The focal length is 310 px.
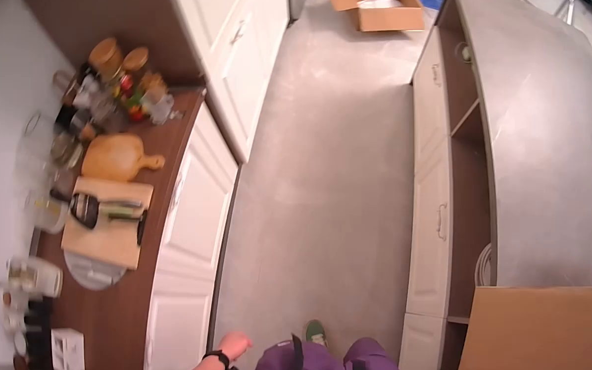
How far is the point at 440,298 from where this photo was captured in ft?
3.104

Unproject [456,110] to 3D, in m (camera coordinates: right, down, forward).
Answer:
(0.675, -0.324, 1.146)

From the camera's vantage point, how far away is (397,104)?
1824 millimetres

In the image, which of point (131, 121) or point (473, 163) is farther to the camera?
point (473, 163)

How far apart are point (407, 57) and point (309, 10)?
88.3 centimetres

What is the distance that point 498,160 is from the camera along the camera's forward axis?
714 mm

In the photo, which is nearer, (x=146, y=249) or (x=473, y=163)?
(x=146, y=249)

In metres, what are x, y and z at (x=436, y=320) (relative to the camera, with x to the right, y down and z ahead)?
(0.499, 0.491, 0.938)

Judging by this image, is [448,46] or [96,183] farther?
[448,46]

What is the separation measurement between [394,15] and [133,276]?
2.247m

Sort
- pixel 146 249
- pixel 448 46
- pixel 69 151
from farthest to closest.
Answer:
1. pixel 448 46
2. pixel 69 151
3. pixel 146 249

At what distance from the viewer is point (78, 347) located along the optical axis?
644 millimetres

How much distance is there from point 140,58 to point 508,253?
113.1cm

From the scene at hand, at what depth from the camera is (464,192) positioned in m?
0.994

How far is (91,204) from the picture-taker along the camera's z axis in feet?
2.595

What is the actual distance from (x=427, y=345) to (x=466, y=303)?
0.239 m

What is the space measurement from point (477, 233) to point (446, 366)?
0.484 m

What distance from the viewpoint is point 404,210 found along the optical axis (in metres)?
1.619

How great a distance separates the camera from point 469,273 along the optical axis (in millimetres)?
879

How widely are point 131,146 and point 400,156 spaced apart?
1.442 m

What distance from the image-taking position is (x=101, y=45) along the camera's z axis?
69.2 centimetres

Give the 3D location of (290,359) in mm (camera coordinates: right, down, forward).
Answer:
(-21, 390, 605)

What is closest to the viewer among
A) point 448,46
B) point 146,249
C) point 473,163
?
point 146,249
